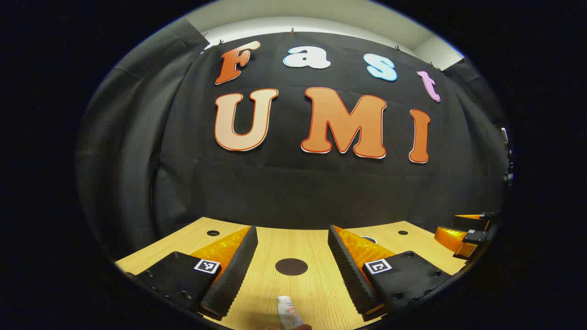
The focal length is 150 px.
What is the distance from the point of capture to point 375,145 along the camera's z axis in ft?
1.81

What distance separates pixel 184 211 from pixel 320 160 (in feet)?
2.36

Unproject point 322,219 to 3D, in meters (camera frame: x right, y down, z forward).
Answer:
(0.122, 0.247, 0.584)

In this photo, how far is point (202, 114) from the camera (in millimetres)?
573

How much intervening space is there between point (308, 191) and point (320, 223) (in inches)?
6.78

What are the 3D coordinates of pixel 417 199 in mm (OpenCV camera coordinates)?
(647, 182, 545)

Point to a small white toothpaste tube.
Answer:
[289,312]

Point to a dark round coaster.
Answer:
(291, 266)

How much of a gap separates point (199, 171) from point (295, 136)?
465 millimetres

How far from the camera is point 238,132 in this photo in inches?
22.64

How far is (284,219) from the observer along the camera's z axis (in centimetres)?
58.3

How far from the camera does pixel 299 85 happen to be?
0.56 meters

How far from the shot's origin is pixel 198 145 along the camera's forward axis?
0.58 m

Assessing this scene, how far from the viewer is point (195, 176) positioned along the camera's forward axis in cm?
57.4

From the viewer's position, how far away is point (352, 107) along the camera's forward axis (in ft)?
1.80

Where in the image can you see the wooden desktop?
[312,248]

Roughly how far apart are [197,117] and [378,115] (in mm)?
856
